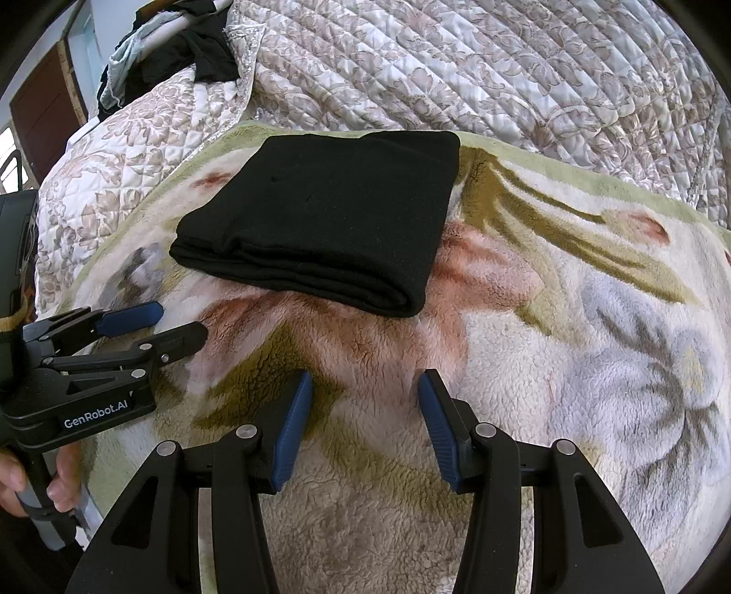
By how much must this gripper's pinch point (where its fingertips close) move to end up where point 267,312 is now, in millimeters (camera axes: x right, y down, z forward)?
(-50, -33, 7)

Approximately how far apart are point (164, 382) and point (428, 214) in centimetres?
16.4

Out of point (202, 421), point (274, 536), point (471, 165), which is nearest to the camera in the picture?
point (274, 536)

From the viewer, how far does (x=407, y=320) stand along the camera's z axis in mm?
120

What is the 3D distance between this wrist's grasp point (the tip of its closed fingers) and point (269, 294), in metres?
0.068

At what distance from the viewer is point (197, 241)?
0.496 ft

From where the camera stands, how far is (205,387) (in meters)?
0.113

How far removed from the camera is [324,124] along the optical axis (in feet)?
1.106

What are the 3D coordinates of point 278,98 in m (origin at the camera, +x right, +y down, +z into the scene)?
(-0.126, -0.306, 0.317)

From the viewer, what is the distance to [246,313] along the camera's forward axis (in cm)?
13.9

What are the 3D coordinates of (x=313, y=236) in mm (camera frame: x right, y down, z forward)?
(-24, -33, 130)

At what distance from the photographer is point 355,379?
0.348 feet

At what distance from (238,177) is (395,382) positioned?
18.7 centimetres

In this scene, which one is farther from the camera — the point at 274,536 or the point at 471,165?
the point at 471,165

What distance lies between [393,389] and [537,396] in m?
0.059

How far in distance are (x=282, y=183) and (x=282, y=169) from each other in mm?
23

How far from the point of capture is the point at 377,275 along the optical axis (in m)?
0.117

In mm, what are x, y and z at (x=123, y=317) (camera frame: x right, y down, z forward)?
(-155, 7, 132)

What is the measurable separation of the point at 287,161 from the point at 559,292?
202mm

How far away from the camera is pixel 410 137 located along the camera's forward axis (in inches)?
7.49

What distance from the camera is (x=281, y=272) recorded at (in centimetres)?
13.8

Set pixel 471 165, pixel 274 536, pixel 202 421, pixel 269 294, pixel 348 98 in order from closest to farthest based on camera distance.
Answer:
pixel 274 536 → pixel 202 421 → pixel 269 294 → pixel 471 165 → pixel 348 98

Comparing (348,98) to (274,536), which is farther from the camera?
(348,98)

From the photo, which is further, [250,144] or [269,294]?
[250,144]

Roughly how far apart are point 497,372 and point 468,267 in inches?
2.22

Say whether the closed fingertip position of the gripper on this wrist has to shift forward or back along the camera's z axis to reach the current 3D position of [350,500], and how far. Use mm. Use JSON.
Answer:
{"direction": "back", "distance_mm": 52}

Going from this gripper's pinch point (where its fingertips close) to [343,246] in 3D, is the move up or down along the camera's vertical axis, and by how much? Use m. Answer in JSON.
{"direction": "up", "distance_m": 0.063}
